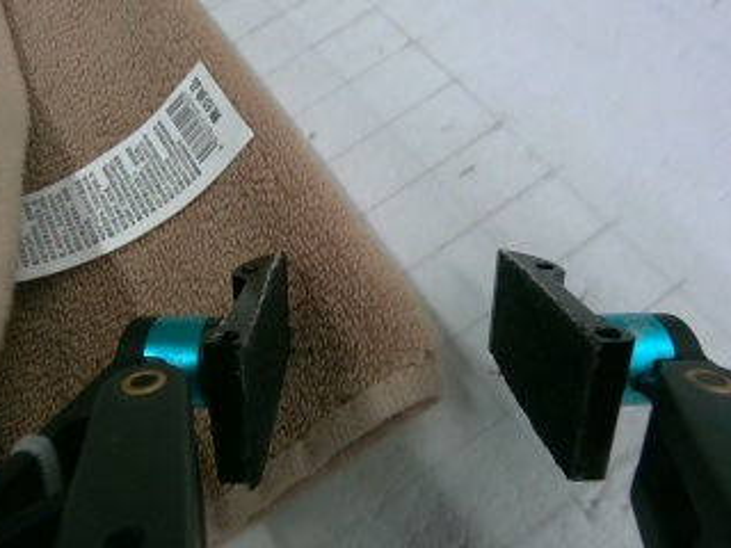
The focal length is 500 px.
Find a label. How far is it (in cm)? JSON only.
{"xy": [124, 176], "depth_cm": 12.8}
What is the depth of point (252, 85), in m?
0.13
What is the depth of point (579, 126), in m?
0.13
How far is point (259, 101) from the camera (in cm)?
12.3
